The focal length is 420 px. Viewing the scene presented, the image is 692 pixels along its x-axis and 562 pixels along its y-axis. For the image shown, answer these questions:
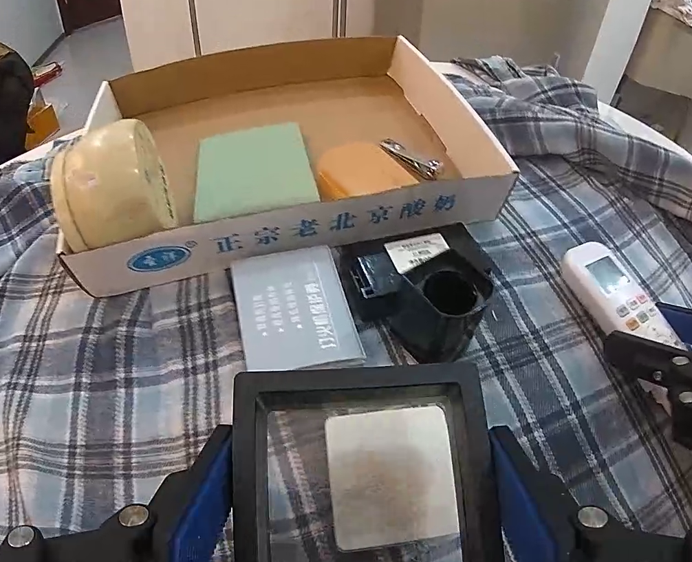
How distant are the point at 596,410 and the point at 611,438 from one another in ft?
0.05

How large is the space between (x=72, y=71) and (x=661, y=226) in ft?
10.71

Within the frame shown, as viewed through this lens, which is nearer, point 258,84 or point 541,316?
point 541,316

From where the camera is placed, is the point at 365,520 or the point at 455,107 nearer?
the point at 365,520

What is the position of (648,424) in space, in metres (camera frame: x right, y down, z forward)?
(0.153, 0.069, 0.165)

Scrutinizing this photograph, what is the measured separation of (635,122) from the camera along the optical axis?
0.39m

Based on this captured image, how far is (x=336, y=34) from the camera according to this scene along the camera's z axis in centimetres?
128.7

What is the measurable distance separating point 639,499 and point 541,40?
149.3cm

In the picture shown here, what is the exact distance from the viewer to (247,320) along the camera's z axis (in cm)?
17.3

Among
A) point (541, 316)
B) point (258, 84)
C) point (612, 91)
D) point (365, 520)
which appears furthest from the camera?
point (612, 91)

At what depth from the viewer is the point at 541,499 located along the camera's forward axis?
7.4 centimetres

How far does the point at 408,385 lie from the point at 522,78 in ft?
1.22

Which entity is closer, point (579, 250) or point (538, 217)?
point (579, 250)

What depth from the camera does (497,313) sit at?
204 millimetres

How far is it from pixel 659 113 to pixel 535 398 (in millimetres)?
2947

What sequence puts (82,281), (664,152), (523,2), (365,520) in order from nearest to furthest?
1. (365,520)
2. (82,281)
3. (664,152)
4. (523,2)

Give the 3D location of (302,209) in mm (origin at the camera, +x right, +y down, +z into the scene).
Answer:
(-20, -33, 192)

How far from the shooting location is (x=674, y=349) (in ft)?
0.47

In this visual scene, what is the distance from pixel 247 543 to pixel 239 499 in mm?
12

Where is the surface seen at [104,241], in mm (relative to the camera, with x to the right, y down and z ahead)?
(-110, -20, 170)

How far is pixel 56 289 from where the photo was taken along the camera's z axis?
0.671 ft

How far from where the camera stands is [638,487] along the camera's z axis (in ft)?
0.48

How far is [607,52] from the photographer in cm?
128.9
